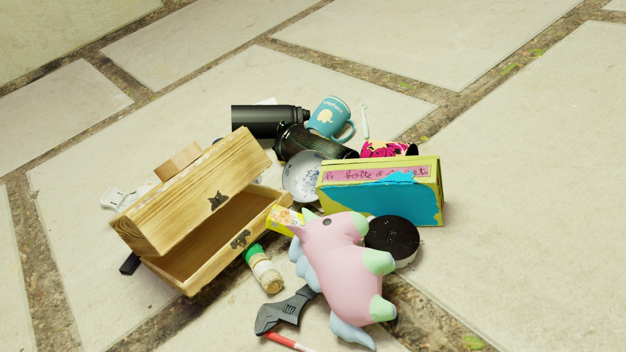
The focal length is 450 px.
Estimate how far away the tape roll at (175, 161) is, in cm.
83.2
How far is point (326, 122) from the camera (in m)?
1.062
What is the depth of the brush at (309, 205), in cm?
96.5
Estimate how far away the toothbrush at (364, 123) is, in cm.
112.6
